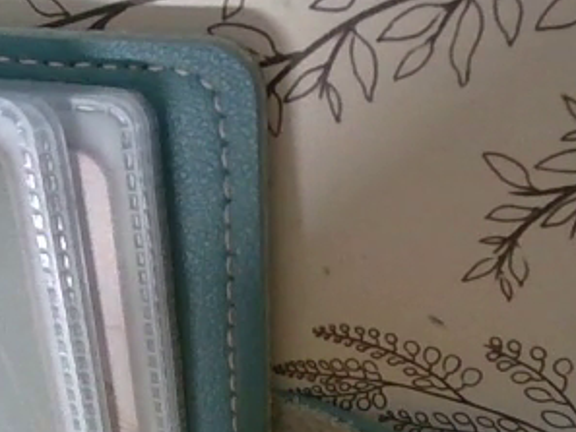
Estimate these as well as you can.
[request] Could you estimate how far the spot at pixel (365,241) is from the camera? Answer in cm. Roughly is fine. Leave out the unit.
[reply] 8
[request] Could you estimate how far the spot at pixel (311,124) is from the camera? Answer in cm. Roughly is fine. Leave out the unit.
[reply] 7
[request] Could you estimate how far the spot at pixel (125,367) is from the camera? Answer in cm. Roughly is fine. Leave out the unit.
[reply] 9
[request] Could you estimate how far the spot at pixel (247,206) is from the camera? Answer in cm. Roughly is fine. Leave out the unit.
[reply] 8
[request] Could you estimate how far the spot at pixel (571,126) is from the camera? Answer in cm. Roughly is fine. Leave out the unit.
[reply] 7
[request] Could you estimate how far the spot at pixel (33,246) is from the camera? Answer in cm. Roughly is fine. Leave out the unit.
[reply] 8
